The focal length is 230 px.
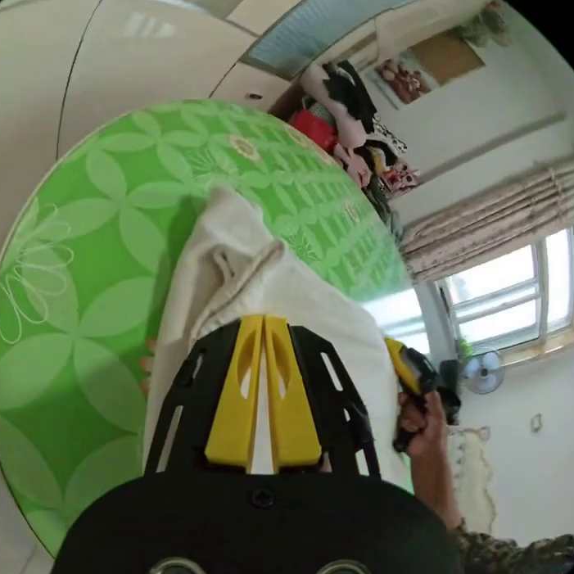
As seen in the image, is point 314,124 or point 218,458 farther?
point 314,124

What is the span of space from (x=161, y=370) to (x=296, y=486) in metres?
0.104

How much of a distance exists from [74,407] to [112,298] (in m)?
0.070

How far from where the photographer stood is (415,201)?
1.754m

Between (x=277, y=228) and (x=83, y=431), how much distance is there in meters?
0.268

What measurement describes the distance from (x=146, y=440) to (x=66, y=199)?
0.570 feet

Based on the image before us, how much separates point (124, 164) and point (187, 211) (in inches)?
2.95

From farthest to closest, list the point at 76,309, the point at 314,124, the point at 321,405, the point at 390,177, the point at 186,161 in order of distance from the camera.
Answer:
the point at 390,177
the point at 314,124
the point at 186,161
the point at 76,309
the point at 321,405

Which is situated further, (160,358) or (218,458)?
(160,358)

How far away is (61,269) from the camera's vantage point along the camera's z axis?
97mm

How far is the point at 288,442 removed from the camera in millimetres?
59

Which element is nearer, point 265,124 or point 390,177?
point 265,124

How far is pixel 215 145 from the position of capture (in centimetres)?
25.8

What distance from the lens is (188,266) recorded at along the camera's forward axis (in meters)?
0.147

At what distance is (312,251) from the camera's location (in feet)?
1.045

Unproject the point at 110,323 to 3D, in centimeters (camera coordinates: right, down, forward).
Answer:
(-10.6, 1.9, 11.0)

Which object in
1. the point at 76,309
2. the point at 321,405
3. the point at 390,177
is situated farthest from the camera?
the point at 390,177

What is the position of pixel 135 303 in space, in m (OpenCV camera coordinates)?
(-0.097, 0.008, 0.127)

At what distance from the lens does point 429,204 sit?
5.611 ft

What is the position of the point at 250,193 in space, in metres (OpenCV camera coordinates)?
(-0.040, -0.113, 0.266)

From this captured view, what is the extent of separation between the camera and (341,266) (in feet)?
1.224

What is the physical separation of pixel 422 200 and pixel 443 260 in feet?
1.744

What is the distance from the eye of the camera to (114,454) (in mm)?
80
